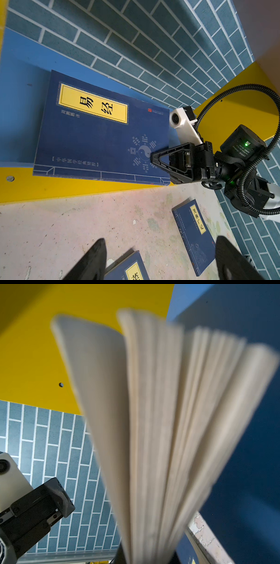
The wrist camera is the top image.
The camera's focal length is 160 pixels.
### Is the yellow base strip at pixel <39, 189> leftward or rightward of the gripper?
left

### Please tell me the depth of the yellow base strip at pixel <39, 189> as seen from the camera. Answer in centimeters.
The camera is 28.2 cm from the yellow base strip at pixel <39, 189>.

